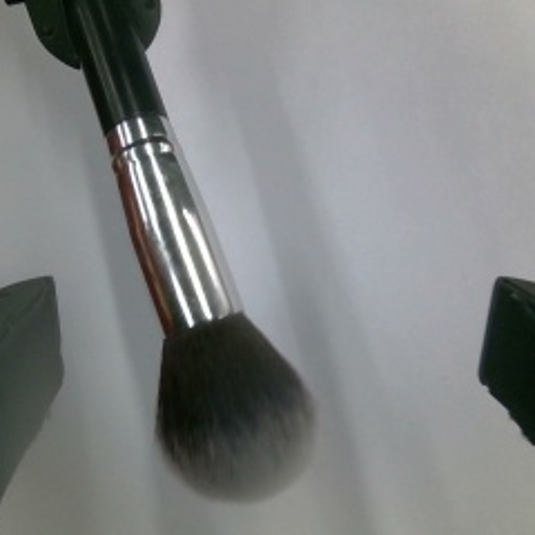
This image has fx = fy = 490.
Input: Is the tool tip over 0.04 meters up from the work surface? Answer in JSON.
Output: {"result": true}
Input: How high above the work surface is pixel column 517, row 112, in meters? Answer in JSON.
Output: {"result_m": 0.000}
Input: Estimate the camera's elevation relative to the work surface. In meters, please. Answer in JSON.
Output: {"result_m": 0.179}
